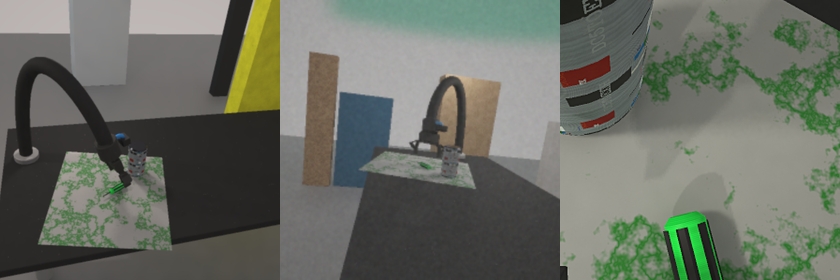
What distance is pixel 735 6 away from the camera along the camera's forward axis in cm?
19.9

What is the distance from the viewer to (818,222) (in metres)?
0.181

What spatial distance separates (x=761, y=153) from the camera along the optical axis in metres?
0.183

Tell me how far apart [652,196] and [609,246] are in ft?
0.101

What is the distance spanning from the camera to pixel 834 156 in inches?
7.55

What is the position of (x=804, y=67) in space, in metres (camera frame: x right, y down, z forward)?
(0.061, -0.043, 0.200)

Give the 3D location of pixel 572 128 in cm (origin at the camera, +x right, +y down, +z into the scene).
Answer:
(-5.8, -0.5, 14.5)

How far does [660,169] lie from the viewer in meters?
0.168

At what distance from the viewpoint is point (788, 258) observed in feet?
0.570

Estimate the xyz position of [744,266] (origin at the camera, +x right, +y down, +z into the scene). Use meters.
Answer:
(0.022, 0.062, 0.168)

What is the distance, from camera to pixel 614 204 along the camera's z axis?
0.160 meters

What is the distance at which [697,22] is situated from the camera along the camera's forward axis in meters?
0.191

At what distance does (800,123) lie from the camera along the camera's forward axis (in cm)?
19.2
